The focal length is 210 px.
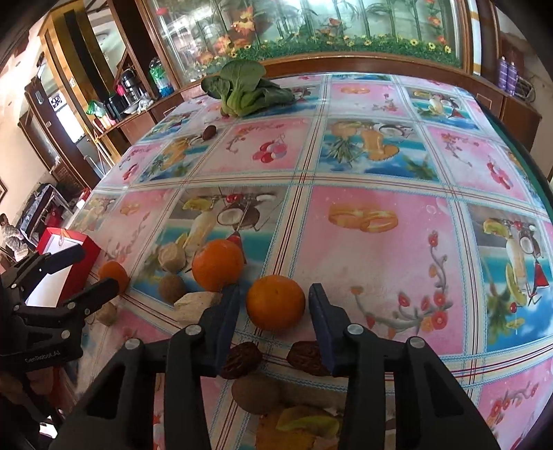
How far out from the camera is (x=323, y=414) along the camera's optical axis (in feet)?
0.270

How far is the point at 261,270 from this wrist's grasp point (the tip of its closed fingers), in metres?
0.023

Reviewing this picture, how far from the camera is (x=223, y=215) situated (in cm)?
18.7

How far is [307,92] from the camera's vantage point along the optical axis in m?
0.328

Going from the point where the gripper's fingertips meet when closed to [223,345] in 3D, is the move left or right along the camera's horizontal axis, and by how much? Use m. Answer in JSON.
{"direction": "left", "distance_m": 0.022}

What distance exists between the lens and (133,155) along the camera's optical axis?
368mm

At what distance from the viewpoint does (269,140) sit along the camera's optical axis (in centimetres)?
24.9

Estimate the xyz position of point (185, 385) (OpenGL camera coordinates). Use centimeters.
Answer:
(-2.7, -4.5, -4.8)

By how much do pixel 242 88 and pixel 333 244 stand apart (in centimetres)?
29.4

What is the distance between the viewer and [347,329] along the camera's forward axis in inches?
2.95

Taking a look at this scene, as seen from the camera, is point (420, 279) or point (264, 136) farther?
point (264, 136)

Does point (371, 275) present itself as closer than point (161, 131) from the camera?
Yes

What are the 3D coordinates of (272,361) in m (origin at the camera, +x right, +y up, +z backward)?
(-0.001, -0.074, -0.108)

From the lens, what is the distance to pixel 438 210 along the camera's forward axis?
0.443 ft

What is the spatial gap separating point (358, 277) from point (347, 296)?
0.015 metres

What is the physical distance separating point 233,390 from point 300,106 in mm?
361

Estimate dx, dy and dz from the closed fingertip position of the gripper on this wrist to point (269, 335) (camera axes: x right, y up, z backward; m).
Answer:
(-0.004, -0.025, 0.011)

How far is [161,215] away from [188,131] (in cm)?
23.2

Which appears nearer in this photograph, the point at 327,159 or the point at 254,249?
the point at 254,249

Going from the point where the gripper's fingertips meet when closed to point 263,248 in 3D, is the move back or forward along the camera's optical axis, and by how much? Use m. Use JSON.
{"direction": "forward", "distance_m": 0.027}

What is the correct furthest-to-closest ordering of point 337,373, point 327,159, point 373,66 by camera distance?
point 373,66
point 327,159
point 337,373

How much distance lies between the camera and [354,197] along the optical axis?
16.3cm

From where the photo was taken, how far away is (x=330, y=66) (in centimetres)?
81.2

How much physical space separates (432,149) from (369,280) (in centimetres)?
18.2

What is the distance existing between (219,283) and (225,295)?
2.4cm

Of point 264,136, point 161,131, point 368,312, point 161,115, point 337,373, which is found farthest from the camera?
point 161,115

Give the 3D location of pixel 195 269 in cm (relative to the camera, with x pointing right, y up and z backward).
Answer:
(-5.1, -2.2, -12.9)
